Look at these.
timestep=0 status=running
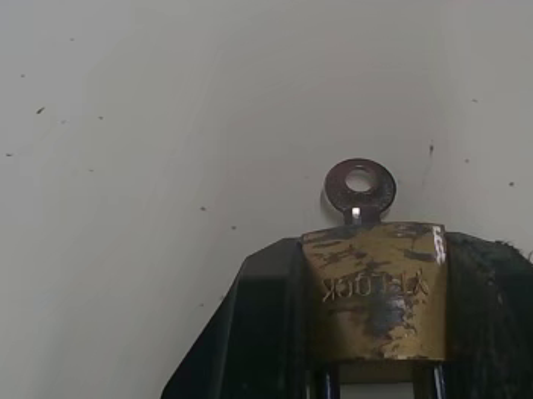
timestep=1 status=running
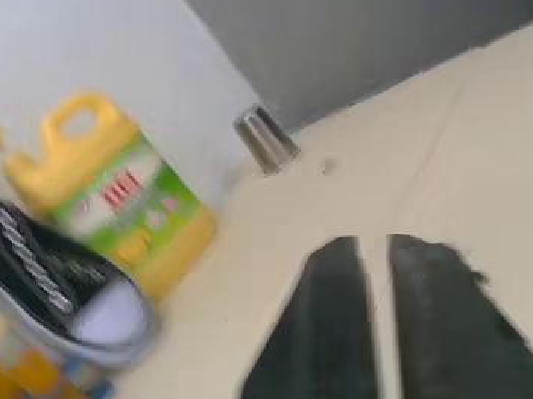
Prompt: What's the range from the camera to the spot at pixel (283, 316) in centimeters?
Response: 7cm

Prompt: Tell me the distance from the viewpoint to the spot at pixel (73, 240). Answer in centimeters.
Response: 57cm

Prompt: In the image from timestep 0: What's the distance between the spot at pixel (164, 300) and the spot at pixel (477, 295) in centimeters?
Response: 5cm

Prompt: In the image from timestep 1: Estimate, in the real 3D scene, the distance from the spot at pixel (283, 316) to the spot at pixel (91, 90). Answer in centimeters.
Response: 70cm

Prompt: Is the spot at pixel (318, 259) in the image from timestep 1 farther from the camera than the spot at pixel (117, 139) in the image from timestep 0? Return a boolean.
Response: false

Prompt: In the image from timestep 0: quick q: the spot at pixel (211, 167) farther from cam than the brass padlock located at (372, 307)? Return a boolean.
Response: true

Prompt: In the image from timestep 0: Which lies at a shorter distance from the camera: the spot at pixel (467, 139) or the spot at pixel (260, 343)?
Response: the spot at pixel (260, 343)

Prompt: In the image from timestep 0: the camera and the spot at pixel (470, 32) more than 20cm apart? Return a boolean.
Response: false

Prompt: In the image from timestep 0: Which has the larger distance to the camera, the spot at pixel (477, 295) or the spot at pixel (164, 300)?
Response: the spot at pixel (164, 300)

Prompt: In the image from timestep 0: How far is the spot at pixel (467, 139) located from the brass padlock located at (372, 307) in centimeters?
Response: 4cm

